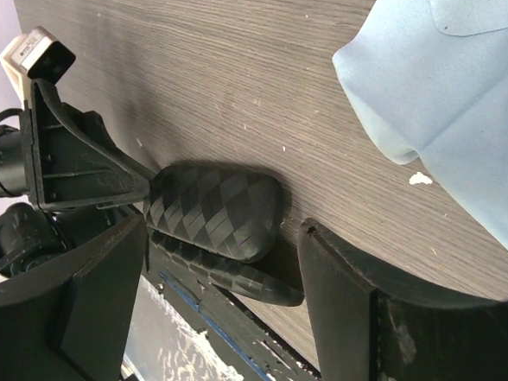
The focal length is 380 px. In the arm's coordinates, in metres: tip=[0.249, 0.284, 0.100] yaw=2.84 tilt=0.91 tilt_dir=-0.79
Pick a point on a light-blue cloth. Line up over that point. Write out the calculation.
Light-blue cloth: pixel (466, 66)
Going straight down, the gripper lands at: (345, 160)
Gap right in the image ≈ 0.048 m
Gap up in the image ≈ 0.059 m
Image right, in the arm's axes = (cos(yaw), sin(yaw)) = (cos(2.84), sin(2.84)) = (-0.955, 0.297)
Image up, in the arm's axes = (-sin(yaw), cos(yaw)) = (-0.297, -0.955)
Move = gap right × image right + gap up × image up = 0.048 × (-0.955, 0.297) + 0.059 × (-0.297, -0.955) = (-0.063, -0.042) m
Target = tip + move = (0.249, 0.284) + (-0.063, -0.042) = (0.186, 0.242) m
Distance to move = √((-0.063)² + (-0.042)²) = 0.076 m
Lined up already (within 0.02 m)? 0.076 ≥ 0.02, so no
